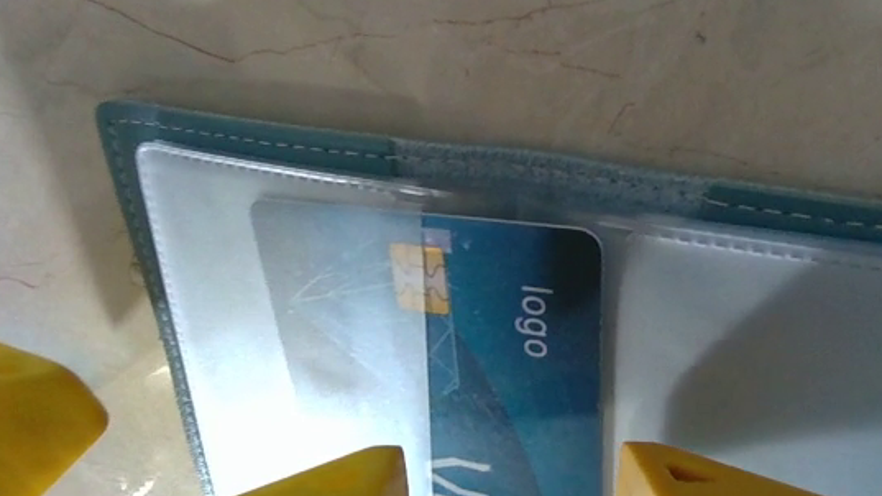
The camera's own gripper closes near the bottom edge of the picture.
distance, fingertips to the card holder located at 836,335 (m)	0.049
